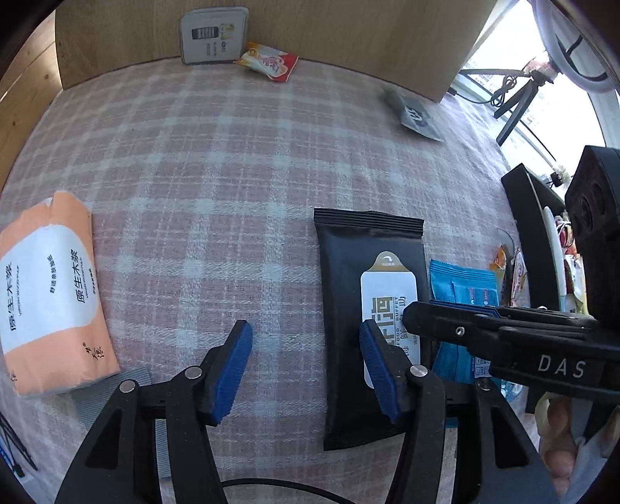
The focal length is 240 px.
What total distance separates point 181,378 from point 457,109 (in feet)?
1.401

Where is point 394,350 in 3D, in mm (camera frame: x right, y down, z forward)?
(35, 36, 88)

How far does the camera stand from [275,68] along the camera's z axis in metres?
0.171

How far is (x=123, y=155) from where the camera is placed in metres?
0.127

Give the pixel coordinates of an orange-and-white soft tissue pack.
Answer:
(50, 294)

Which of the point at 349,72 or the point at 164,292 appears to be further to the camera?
the point at 349,72

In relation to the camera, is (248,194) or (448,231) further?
(448,231)

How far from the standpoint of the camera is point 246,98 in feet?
0.530

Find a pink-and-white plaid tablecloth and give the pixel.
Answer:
(217,163)

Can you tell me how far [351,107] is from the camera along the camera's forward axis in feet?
0.605

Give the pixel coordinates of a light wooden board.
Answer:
(348, 35)

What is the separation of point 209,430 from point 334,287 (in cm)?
11.0

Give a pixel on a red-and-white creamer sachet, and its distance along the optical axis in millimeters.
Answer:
(271, 62), 169 millimeters

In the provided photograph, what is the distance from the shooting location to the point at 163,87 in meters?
0.148

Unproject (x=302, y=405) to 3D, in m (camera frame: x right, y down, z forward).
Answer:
(-0.003, 0.082, 0.120)

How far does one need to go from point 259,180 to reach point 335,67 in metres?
0.187

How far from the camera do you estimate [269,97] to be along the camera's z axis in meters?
0.167

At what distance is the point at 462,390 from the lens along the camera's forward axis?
0.207 feet

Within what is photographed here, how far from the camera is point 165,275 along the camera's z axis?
12.0 cm

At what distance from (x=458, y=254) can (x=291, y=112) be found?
0.600 ft

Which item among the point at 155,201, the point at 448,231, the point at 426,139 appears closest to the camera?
the point at 155,201

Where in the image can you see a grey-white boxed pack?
(213, 35)
